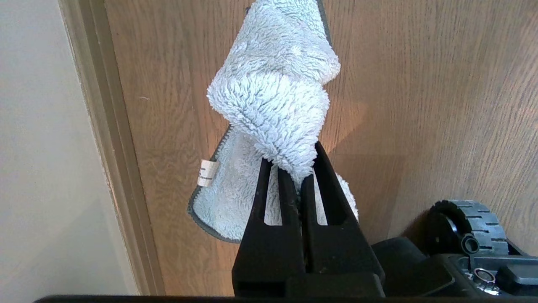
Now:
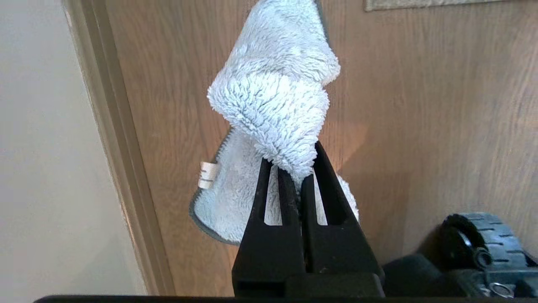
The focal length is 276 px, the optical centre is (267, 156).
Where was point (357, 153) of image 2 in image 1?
[354, 133]
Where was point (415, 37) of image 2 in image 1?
[426, 13]
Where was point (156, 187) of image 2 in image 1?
[143, 154]
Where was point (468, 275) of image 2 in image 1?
[454, 259]
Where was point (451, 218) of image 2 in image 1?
[440, 204]
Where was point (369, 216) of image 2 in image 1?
[360, 197]
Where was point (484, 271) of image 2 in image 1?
[469, 256]
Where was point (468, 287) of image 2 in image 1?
[452, 271]
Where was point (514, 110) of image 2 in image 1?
[516, 100]
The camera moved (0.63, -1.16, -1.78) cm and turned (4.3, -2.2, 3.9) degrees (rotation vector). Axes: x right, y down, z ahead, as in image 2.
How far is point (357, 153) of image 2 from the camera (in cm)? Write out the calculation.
Same point in image 1: (354, 133)
Lens distortion: small
With the camera's turn undone = (354, 133) rotated by (-4.3, 2.2, -3.9) degrees = (364, 147)
Disparity in x = 364 - 357 = 7 px, too small to triangulate
Depth by eye ≈ 50.4 cm
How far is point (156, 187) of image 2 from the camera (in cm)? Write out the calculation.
Same point in image 1: (143, 154)
Lens distortion: small
With the camera's turn undone = (143, 154) rotated by (-4.3, 2.2, -3.9) degrees = (156, 183)
Disparity in y = 183 - 187 = -4 px, too small to triangulate
Depth by eye ≈ 53.4 cm
